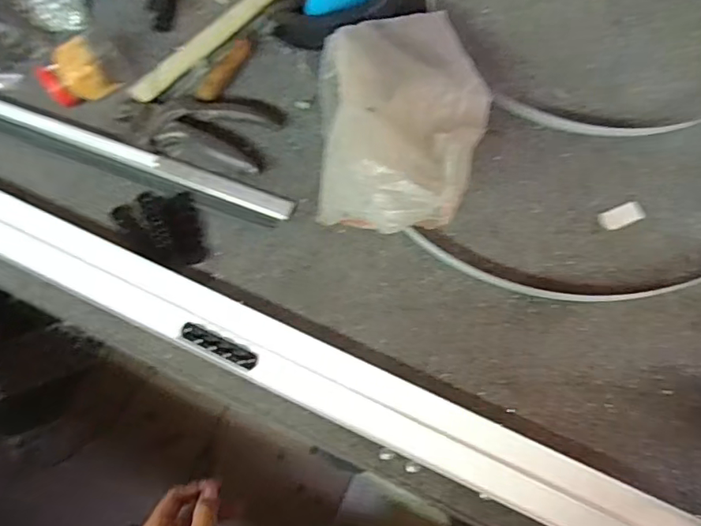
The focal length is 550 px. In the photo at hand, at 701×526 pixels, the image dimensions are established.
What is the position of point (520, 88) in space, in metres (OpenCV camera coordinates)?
(0.192, -0.195, 0.605)

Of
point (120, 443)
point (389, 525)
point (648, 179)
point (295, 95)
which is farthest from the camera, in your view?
point (120, 443)

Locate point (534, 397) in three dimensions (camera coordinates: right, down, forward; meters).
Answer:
(0.170, 0.124, 0.489)

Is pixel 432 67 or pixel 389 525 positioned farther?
pixel 389 525

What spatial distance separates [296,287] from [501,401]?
0.231 m

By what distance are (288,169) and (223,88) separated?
13.4cm

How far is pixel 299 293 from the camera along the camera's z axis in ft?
1.847

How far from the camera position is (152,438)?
1.967 metres

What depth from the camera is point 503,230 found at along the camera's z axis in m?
0.552

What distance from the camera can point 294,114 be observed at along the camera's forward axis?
0.628 metres

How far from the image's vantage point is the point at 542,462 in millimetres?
469

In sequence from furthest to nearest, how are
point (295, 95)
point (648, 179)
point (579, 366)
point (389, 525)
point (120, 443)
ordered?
point (120, 443) > point (389, 525) > point (295, 95) > point (648, 179) > point (579, 366)

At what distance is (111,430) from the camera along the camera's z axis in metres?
1.843

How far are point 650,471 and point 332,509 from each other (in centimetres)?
124.6

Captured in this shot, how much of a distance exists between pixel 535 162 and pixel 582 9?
0.702ft

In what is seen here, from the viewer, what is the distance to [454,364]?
51.2 cm

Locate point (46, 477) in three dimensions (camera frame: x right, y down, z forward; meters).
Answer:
(-0.888, 0.633, 1.663)

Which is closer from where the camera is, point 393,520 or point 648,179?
point 648,179

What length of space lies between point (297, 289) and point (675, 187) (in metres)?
0.401

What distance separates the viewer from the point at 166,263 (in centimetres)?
57.9

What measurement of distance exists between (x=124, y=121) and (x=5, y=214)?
0.169 metres

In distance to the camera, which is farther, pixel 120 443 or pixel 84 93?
pixel 120 443

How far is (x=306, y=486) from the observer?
159.4 cm
